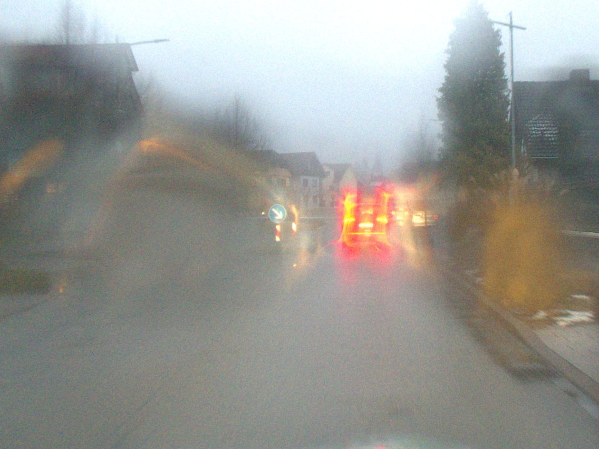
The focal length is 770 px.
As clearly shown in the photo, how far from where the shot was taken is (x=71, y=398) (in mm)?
6561

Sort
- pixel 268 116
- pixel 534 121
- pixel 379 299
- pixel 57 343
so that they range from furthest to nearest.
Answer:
pixel 534 121 > pixel 268 116 > pixel 379 299 > pixel 57 343

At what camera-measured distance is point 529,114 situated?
133 feet

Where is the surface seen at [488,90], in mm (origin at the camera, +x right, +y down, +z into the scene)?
(9235, -6229, 36815)

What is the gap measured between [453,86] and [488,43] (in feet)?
8.48

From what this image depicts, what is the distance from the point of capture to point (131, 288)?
15937 millimetres

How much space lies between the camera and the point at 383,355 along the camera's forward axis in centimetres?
807

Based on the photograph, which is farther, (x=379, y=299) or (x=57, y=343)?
(x=379, y=299)

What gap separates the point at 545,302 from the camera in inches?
396

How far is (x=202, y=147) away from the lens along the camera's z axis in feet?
157

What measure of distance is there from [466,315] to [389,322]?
4.39 feet

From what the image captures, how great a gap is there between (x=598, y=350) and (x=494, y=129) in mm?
30149

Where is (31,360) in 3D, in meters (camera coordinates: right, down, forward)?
(-2.83, 1.37, 8.38)

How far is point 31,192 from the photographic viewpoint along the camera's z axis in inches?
1456

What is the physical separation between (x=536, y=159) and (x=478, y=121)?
167 inches

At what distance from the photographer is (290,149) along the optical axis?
2602 cm

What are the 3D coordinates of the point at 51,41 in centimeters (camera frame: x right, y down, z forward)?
(-809, -571, 2556)

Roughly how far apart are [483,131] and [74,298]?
2671 centimetres

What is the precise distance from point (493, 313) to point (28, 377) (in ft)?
20.7

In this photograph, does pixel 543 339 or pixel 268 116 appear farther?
pixel 268 116

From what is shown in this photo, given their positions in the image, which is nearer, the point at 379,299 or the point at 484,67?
the point at 379,299

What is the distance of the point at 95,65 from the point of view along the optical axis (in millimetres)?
24913

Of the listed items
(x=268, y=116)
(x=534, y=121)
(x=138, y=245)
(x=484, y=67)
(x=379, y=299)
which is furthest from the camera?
(x=534, y=121)
